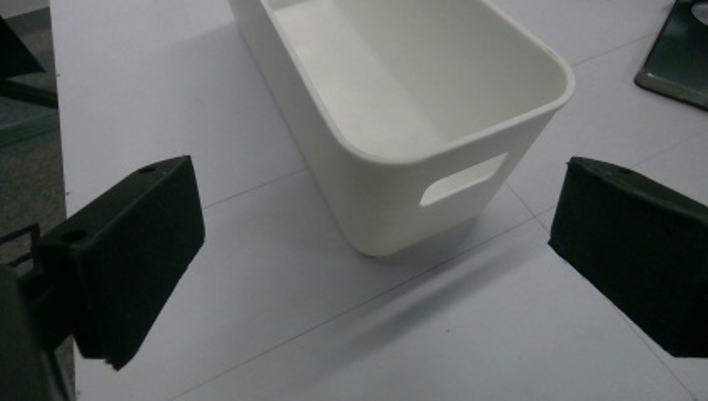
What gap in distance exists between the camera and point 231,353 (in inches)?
6.90

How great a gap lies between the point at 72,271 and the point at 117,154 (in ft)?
0.730

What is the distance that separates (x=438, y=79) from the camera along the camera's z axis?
222 millimetres

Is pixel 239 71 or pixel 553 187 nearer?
pixel 553 187

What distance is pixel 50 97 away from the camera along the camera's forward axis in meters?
1.096

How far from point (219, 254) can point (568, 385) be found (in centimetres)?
18.6

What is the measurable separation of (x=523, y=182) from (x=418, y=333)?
11.6cm

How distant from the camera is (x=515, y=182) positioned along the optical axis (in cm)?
22.5

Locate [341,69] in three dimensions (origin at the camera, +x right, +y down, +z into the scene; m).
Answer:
(-0.010, -0.101, 0.279)

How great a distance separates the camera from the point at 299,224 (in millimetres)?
212

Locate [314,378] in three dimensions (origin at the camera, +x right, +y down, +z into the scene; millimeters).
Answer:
(-18, 83, 169)

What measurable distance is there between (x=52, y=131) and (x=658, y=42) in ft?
4.808

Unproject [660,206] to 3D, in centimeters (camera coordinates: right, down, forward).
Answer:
(5.4, 0.1, 6.3)

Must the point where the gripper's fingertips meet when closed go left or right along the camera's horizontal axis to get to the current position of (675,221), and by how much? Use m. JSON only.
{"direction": "right", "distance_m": 0.050}

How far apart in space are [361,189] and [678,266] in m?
0.091

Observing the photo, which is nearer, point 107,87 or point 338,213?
point 338,213

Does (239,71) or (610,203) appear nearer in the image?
(610,203)

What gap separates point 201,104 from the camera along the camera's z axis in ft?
0.874

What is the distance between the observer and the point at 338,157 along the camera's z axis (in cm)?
13.1

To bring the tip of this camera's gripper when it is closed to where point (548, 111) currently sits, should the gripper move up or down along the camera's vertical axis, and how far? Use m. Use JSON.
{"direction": "up", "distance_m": 0.027}

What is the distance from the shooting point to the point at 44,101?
3.572ft

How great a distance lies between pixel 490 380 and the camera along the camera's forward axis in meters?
0.167

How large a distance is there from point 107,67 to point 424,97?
0.829 ft

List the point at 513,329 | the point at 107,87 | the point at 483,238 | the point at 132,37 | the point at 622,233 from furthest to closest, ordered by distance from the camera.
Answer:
the point at 132,37 > the point at 107,87 > the point at 483,238 > the point at 513,329 > the point at 622,233

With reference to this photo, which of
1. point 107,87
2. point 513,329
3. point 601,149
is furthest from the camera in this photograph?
point 107,87

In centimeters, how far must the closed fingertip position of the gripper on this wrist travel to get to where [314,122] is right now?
5.3

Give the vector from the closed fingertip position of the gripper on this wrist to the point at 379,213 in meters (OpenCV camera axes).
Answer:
(0.006, 0.010, 0.038)
